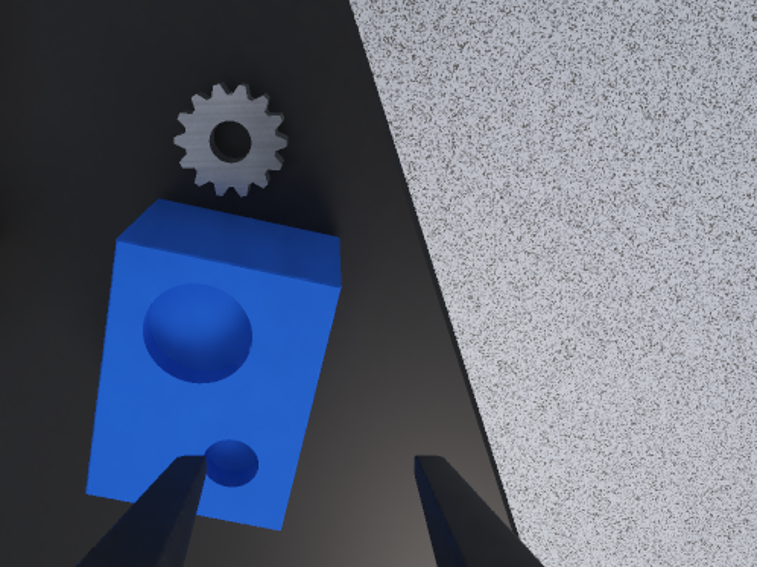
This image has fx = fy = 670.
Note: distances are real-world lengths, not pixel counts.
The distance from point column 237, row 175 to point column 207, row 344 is 5.2 centimeters.
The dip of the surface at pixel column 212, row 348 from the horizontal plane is 0 degrees.
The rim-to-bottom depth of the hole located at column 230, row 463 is 0.7 centimeters.
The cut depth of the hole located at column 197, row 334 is 0.7 centimeters.
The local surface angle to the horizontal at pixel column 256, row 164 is 0 degrees.
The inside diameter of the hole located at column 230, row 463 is 1.6 centimeters.
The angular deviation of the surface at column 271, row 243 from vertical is 0 degrees.
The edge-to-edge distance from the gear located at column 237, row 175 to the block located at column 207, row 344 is 0.7 centimeters.
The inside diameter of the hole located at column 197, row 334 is 3.0 centimeters.
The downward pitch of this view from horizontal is 69 degrees.
